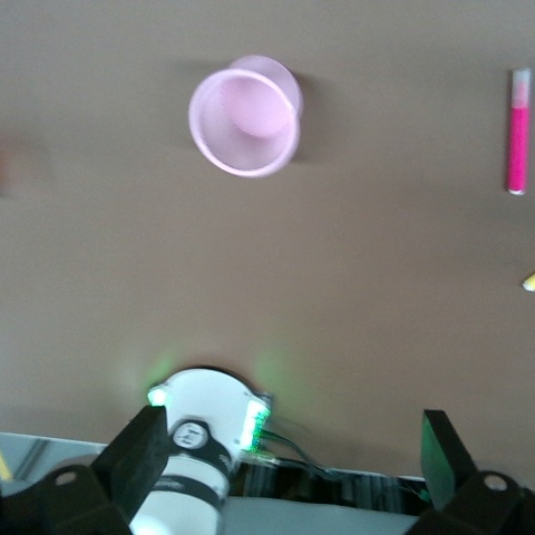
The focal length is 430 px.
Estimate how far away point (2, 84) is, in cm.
44.4
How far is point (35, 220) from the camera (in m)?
0.534
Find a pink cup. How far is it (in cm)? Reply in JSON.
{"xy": [245, 110], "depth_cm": 44.5}
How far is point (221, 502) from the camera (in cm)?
55.8
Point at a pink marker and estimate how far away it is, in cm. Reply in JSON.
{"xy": [523, 75], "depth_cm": 42.2}
